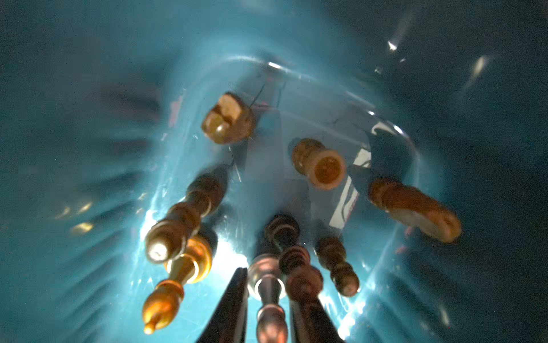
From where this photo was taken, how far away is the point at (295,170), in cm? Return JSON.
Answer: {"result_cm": 10.2}
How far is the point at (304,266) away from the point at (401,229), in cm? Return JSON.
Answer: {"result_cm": 7.1}
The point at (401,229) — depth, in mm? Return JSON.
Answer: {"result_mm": 108}
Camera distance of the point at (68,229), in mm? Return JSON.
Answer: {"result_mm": 68}
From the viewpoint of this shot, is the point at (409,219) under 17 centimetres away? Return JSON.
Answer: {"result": true}
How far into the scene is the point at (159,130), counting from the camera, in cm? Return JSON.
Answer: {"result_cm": 9.3}
